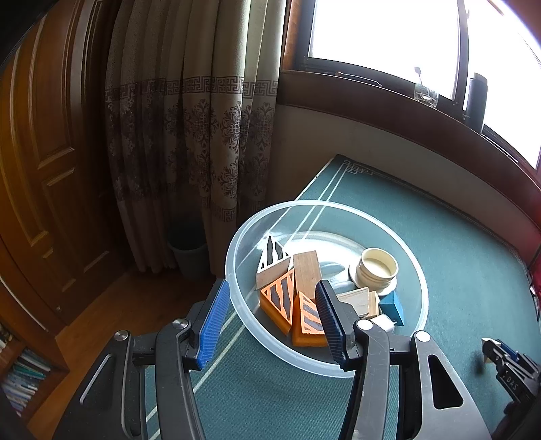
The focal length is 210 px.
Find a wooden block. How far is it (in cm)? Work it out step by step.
Pixel: (275, 297)
Endpoints: (259, 300), (293, 302)
Size in the image = √((293 - 259)² + (302 - 300)²) = 34 px
Actual size ≈ 2.9 cm
Depth = focal length × actual size / size in the image = 210 × 2.9 / 34 = 17.9 cm
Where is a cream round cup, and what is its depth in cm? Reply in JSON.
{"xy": [378, 266], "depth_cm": 21.7}
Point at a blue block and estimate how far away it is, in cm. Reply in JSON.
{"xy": [389, 304], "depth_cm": 17.0}
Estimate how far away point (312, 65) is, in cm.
50.1
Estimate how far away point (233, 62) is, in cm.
39.4
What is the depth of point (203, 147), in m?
0.570
